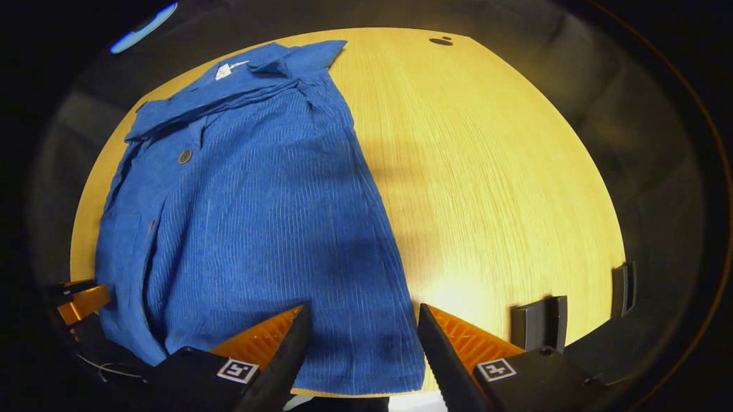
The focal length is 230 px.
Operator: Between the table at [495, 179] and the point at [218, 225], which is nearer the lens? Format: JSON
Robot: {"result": "point at [218, 225]"}
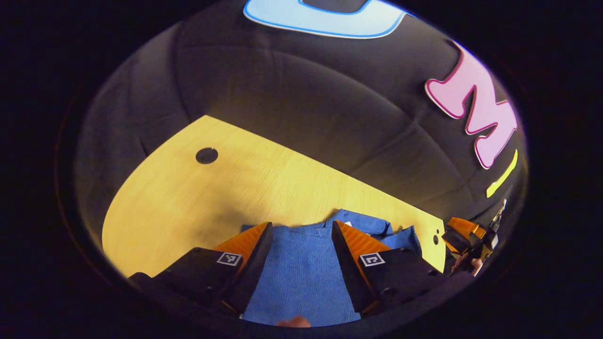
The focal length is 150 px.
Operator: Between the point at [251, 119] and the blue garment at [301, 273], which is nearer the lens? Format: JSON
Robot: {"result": "blue garment at [301, 273]"}
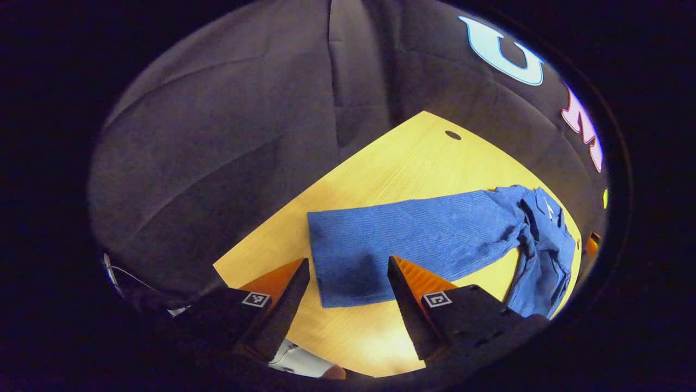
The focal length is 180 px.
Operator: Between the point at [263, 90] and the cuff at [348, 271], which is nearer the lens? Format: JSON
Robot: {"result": "cuff at [348, 271]"}
